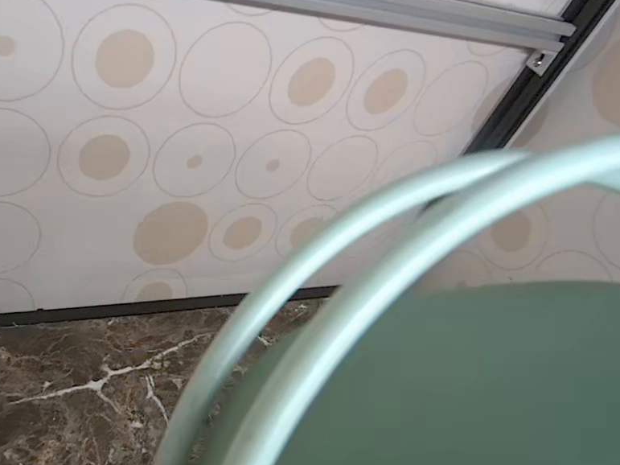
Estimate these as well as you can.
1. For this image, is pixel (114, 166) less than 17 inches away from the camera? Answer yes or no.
no
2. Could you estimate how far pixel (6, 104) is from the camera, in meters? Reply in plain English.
Relative to the camera, pixel (6, 104) sits at a depth of 0.471 meters.
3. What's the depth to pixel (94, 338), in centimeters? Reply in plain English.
Looking through the camera, pixel (94, 338) is about 64.0 centimeters away.
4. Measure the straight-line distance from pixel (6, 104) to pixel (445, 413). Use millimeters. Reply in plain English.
The Euclidean distance from pixel (6, 104) to pixel (445, 413) measures 517 millimeters.
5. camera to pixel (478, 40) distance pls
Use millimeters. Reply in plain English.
The depth of pixel (478, 40) is 728 millimeters.
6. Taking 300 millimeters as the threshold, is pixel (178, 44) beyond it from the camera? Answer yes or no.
yes
